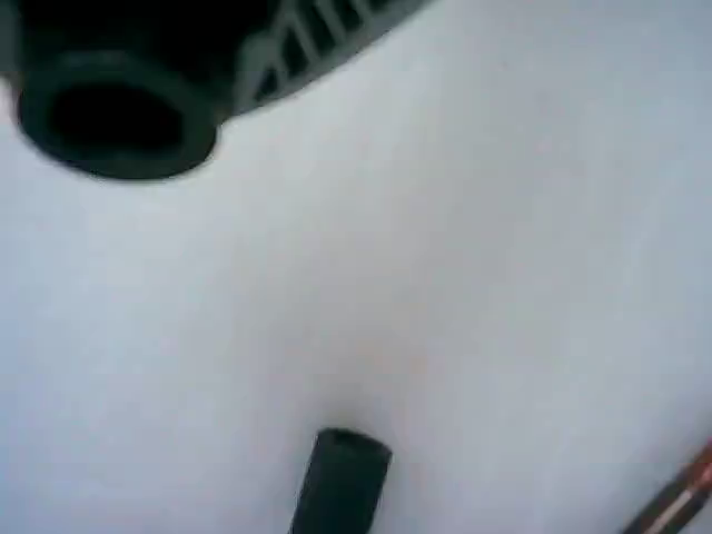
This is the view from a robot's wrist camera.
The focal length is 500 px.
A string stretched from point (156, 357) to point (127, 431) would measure 3.7cm.
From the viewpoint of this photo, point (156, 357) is 25.5cm away.
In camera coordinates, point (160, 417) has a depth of 24.8cm.
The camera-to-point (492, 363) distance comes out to 25.9cm.
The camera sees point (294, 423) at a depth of 25.0cm.
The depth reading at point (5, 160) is 27.5cm.
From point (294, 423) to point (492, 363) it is 10.5cm.
